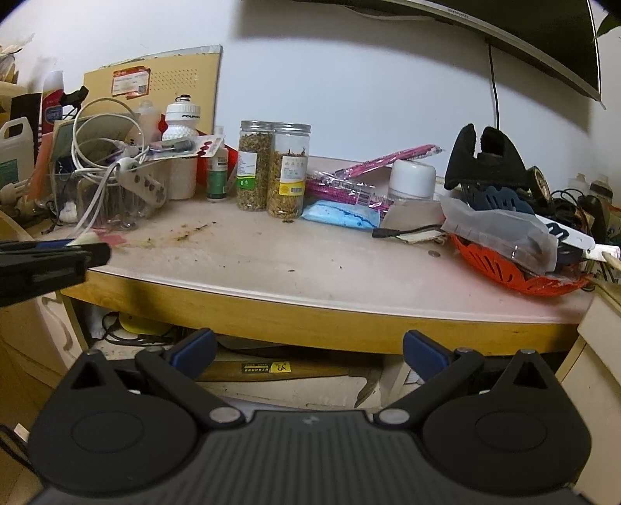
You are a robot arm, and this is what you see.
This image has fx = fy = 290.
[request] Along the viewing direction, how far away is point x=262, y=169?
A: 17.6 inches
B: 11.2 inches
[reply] A
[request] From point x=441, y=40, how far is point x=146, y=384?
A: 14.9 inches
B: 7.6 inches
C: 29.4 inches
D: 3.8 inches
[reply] C
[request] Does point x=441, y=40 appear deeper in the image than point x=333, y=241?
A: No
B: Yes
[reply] B
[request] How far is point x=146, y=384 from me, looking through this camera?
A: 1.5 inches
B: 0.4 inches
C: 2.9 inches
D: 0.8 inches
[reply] C
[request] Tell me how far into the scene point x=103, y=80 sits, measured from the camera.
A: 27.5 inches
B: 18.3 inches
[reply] B
